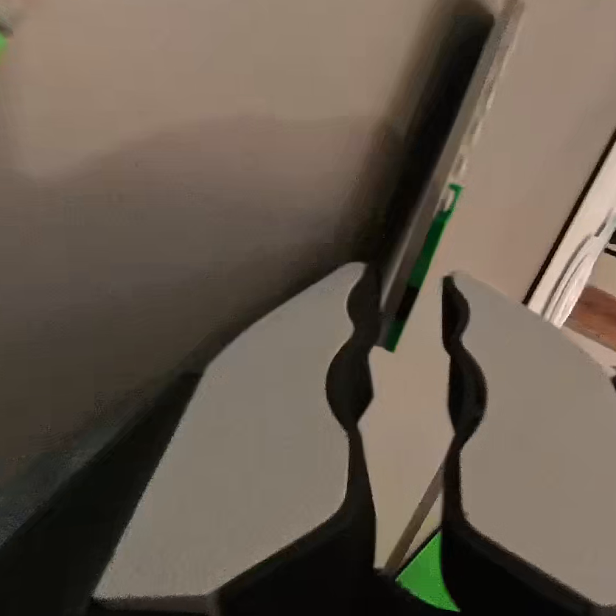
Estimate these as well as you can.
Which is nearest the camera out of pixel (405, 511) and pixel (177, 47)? pixel (177, 47)
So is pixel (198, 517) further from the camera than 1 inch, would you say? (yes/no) yes
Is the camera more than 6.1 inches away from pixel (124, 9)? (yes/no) no
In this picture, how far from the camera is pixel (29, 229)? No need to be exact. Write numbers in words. three inches
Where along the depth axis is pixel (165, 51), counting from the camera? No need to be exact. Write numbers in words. three inches
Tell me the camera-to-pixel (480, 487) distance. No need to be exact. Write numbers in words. three inches
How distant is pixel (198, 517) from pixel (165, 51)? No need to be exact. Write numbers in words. two inches
